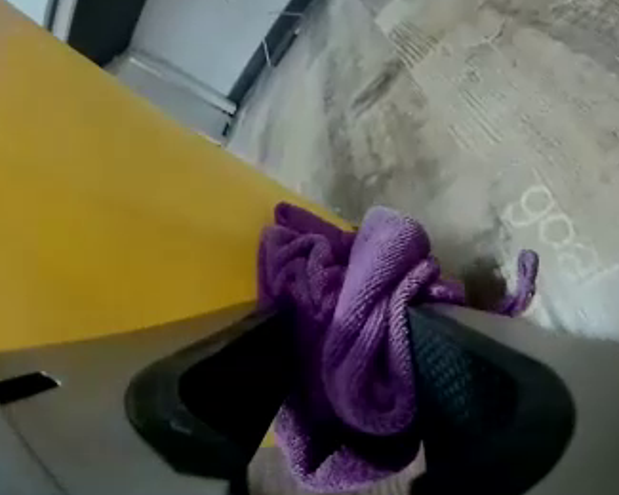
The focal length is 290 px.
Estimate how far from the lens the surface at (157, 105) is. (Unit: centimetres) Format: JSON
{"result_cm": 128}
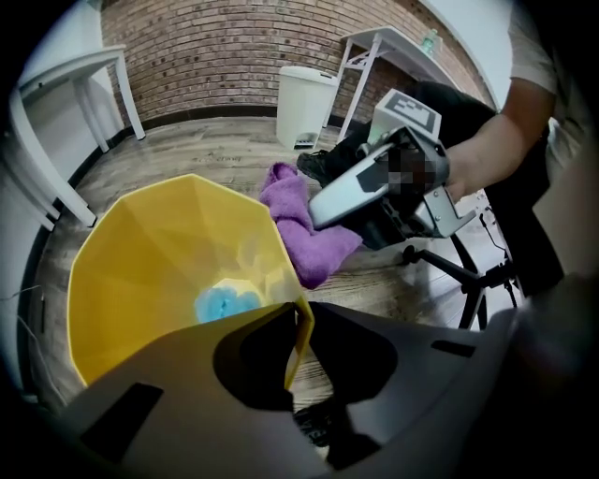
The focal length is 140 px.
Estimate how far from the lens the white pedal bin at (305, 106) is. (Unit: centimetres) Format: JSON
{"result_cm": 50}
